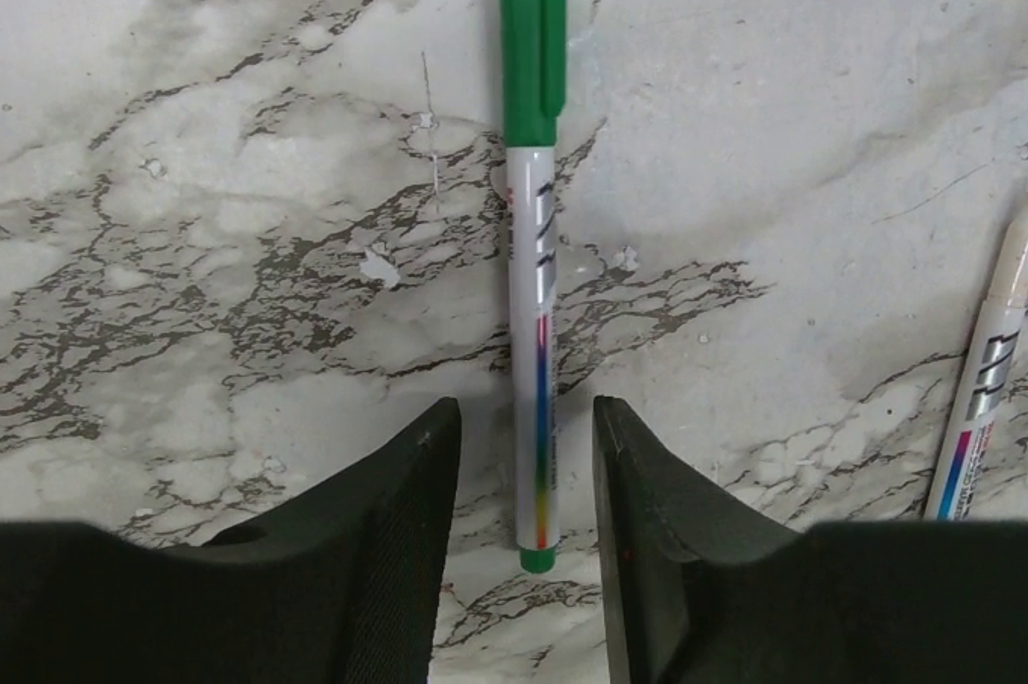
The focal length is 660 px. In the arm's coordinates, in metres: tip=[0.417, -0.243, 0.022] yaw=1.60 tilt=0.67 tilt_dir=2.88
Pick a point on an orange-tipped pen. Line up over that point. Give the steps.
Orange-tipped pen: pixel (989, 366)
Going straight down, the gripper lands at: (525, 407)
Error right in the picture ≈ 0.133 m
Error up in the picture ≈ 0.000 m
Picture right, in the arm's axes = (cos(yaw), sin(yaw)) = (cos(1.60), sin(1.60)) = (-0.029, 1.000)
Picture up, in the arm's axes = (-sin(yaw), cos(yaw)) = (-1.000, -0.029)
Move = error right * picture right + error up * picture up = 0.133 * (-0.029, 1.000) + 0.000 * (-1.000, -0.029) = (-0.004, 0.133) m
Target = tip + move = (0.417, -0.243) + (-0.004, 0.133) = (0.413, -0.110) m
Length of the move = sqrt((-0.004)^2 + 0.133^2) = 0.133 m
Lined up before moving (within 0.02 m)? 0.133 >= 0.02, so no
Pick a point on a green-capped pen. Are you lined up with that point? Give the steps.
Green-capped pen: pixel (532, 336)
Going straight down, the gripper lands at: (525, 407)
Error right in the picture ≈ 0.001 m
Error up in the picture ≈ 0.017 m
Picture right, in the arm's axes = (cos(yaw), sin(yaw)) = (cos(1.60), sin(1.60)) = (-0.029, 1.000)
Picture up, in the arm's axes = (-sin(yaw), cos(yaw)) = (-1.000, -0.029)
Move = error right * picture right + error up * picture up = 0.001 * (-0.029, 1.000) + 0.017 * (-1.000, -0.029) = (-0.017, 0.001) m
Target = tip + move = (0.417, -0.243) + (-0.017, 0.001) = (0.400, -0.242) m
Length of the move = sqrt((-0.017)^2 + 0.001^2) = 0.017 m
Lined up (within 0.02 m)? 0.017 < 0.02, so yes
